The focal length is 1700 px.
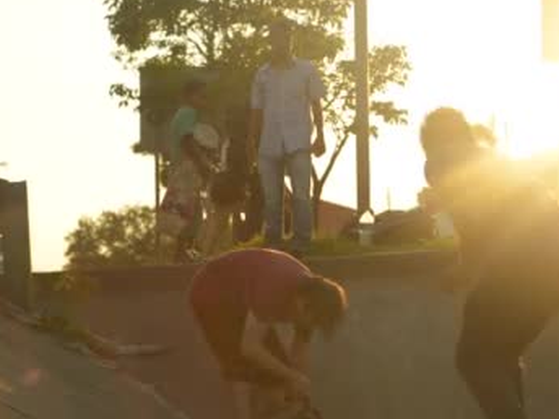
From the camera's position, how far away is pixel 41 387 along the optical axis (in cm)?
888

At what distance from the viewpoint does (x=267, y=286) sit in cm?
853

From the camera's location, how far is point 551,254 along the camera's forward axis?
24.3 ft

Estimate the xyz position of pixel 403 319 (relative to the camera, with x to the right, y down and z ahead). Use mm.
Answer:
(893, 788, 12167)

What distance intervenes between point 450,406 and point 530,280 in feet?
12.4

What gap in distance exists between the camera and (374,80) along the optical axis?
157 ft

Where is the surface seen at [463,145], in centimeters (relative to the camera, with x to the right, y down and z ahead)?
(82, -29, 752)

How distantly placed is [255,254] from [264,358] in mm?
542

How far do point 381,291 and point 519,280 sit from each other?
5.30m

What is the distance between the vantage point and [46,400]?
844 cm

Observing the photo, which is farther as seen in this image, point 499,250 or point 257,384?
point 257,384

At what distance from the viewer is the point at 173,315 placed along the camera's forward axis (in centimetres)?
1284

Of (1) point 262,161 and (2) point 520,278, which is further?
(1) point 262,161

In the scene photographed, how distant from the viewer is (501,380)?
7410 mm

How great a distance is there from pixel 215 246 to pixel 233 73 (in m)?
27.0

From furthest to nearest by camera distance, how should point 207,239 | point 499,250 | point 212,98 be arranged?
point 212,98 → point 207,239 → point 499,250

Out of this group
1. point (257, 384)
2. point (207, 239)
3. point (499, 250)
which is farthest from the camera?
point (207, 239)

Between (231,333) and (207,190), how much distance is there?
20.3 feet

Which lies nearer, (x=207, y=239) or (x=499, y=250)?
(x=499, y=250)

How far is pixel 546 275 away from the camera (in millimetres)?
7422

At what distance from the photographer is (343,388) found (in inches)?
450

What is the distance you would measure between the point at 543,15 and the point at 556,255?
30.6 feet

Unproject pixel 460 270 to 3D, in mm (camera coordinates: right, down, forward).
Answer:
(815, 274, 7615)
